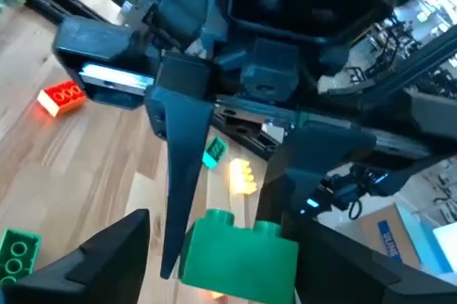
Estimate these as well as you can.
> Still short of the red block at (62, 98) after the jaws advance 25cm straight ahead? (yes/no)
Yes.
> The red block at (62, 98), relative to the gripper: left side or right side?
left
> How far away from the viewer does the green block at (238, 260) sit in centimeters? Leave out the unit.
9.5
